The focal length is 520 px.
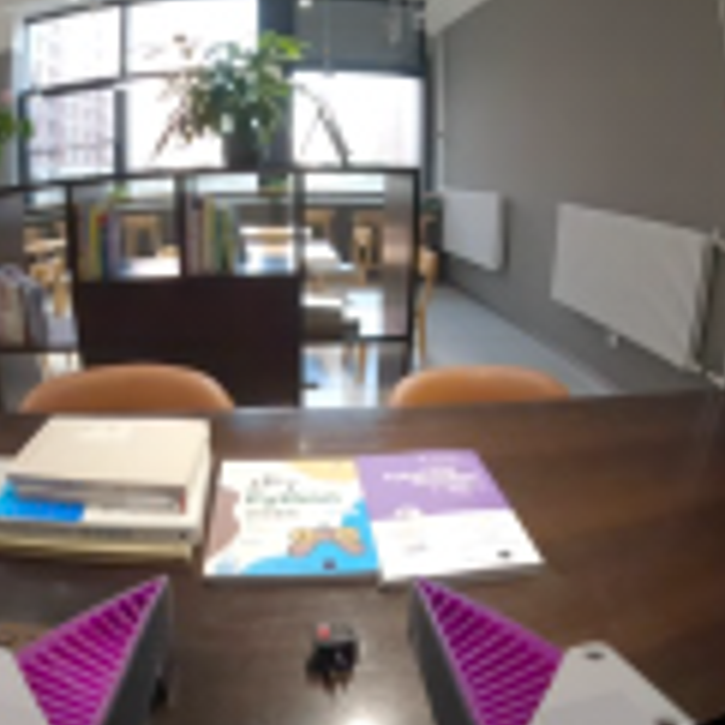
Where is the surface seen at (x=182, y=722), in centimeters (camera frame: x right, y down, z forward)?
(-14.1, 30.6, 34.8)

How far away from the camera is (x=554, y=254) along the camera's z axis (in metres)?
3.88

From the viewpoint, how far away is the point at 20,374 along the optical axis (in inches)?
73.68

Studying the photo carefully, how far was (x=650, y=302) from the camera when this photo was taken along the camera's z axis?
2.71m

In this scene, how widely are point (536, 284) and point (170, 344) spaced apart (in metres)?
3.34

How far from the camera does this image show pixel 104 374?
37.61 inches

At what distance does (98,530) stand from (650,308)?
9.841ft

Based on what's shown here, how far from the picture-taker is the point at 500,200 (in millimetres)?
4596

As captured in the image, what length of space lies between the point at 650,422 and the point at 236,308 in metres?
1.27

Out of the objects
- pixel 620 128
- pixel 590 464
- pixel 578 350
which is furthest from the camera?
pixel 578 350

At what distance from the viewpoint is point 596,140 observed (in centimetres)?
310.9

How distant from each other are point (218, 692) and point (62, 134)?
6.64 metres

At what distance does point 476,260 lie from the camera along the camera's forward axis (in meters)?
5.18

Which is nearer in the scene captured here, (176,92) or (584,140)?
(176,92)

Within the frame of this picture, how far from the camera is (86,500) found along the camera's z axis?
1.780ft

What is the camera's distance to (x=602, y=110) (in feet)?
9.75

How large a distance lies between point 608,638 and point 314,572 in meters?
0.34

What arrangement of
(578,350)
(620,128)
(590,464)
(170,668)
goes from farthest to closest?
(578,350) → (620,128) → (590,464) → (170,668)

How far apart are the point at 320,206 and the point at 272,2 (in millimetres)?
2675

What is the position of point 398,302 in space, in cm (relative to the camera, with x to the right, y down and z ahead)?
(14.1, -22.8, 198.9)

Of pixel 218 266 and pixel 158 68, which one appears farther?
pixel 158 68

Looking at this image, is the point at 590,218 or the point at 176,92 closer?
the point at 176,92

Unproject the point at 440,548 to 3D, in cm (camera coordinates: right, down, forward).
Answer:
(9.7, 21.5, 58.7)
